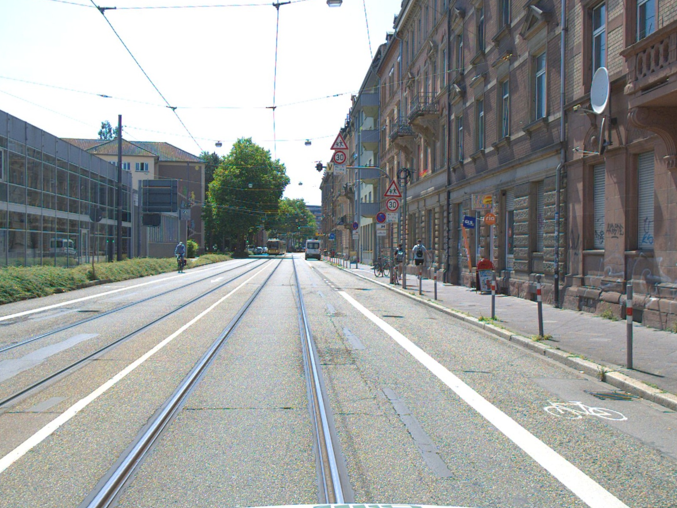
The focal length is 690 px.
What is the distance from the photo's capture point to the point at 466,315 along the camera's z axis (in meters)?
15.9

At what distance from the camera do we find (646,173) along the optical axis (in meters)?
14.3

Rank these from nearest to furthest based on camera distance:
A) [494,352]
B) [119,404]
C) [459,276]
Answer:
[119,404], [494,352], [459,276]

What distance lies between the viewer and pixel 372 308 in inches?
712

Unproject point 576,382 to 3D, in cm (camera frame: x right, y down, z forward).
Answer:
(293, 151, 852)

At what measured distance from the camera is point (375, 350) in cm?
1027

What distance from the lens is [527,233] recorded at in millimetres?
20319

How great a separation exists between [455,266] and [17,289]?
17.6 m

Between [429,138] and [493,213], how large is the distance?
12.1m

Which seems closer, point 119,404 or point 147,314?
point 119,404

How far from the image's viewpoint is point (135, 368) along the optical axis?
8.41 m

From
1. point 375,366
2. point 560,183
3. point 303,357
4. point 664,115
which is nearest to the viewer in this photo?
point 375,366

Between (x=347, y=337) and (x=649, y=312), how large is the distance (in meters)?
6.05

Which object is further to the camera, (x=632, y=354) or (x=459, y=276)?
(x=459, y=276)

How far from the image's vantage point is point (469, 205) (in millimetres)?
27090

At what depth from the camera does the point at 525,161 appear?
20.6m

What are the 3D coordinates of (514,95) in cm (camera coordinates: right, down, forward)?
(557, -478, 2176)

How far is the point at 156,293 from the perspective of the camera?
21.9 meters

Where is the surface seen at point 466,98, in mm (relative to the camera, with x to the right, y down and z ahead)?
(5179, -5991, 27768)

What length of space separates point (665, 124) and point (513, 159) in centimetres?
890

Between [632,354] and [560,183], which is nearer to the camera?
[632,354]

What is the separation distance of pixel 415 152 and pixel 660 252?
26.3 meters

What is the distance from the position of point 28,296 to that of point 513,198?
15315mm
